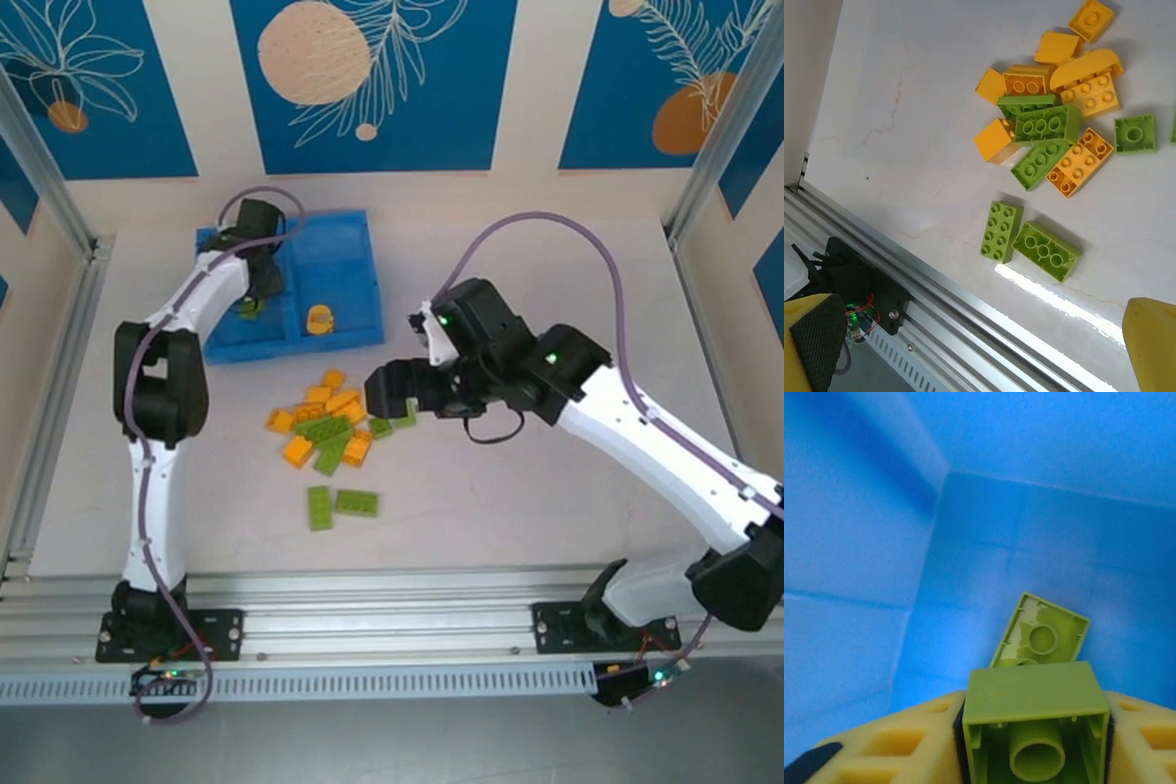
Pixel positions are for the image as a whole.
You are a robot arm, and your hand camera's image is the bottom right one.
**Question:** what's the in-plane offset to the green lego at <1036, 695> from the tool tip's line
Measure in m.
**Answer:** right: 0.000 m, up: 0.016 m

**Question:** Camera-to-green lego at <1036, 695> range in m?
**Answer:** 0.076 m

